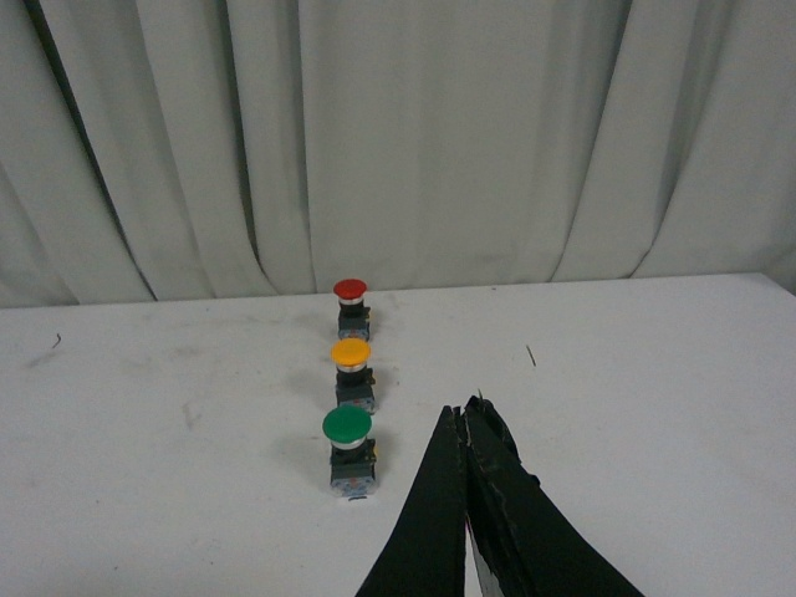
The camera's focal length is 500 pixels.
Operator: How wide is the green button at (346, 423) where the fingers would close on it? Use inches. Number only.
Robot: 1.5
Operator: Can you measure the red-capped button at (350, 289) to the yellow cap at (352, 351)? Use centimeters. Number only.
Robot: 11.2
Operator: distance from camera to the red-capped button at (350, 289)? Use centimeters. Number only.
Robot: 55.7
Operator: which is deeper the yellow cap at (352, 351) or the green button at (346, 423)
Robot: yellow cap
